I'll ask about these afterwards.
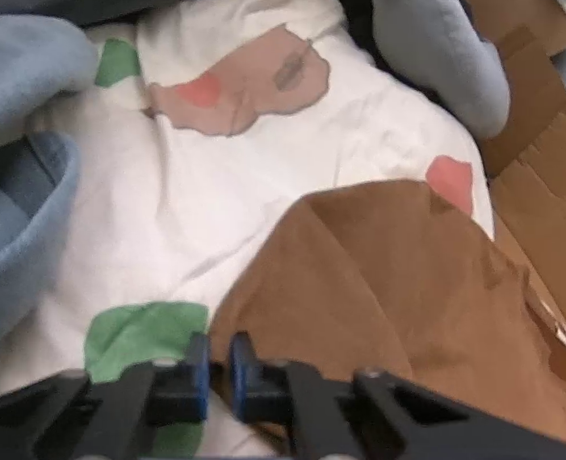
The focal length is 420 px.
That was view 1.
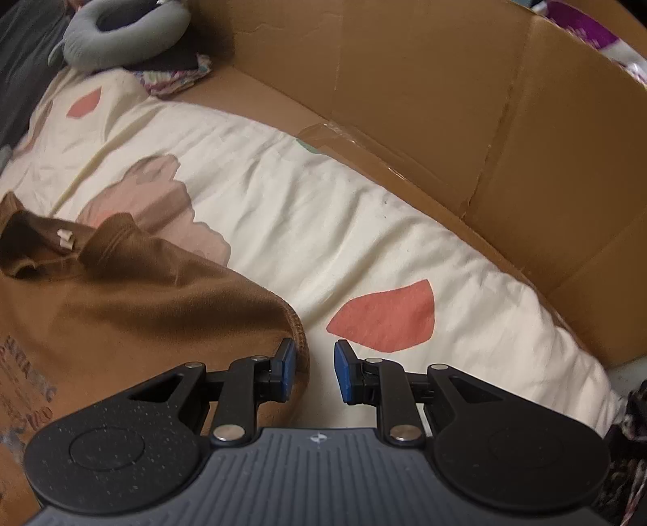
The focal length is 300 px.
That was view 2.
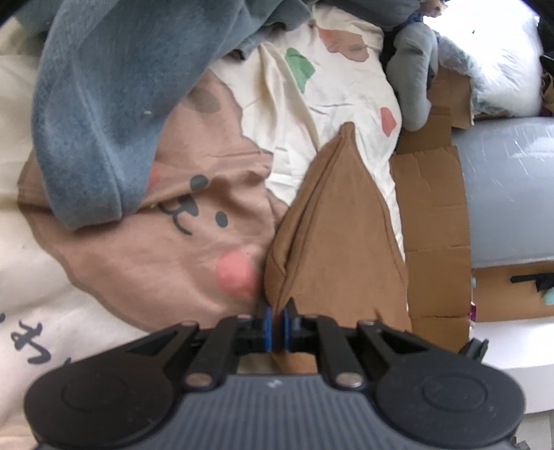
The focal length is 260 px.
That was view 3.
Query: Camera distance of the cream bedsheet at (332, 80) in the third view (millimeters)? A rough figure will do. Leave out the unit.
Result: 305
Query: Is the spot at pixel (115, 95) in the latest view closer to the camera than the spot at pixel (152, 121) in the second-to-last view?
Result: Yep
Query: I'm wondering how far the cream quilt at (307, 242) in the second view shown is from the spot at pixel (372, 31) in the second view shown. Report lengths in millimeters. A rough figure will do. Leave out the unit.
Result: 233
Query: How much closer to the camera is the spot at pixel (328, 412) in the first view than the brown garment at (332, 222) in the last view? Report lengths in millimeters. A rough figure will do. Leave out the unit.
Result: 179
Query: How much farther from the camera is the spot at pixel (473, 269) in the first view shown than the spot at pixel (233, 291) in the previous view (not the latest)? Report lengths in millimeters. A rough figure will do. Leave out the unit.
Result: 132
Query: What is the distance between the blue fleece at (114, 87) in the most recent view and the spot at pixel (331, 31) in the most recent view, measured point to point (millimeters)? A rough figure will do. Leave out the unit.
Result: 427
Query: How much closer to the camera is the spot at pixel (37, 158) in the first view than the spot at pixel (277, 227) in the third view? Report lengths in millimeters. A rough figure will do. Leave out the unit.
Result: 64
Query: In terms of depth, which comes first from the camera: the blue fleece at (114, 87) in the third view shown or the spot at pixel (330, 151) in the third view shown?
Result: blue fleece at (114, 87) in the third view shown
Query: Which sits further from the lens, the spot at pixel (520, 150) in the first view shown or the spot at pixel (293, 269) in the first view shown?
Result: spot at pixel (520, 150) in the first view shown
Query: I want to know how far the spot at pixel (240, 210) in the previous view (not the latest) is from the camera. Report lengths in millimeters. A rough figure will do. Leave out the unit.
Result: 264
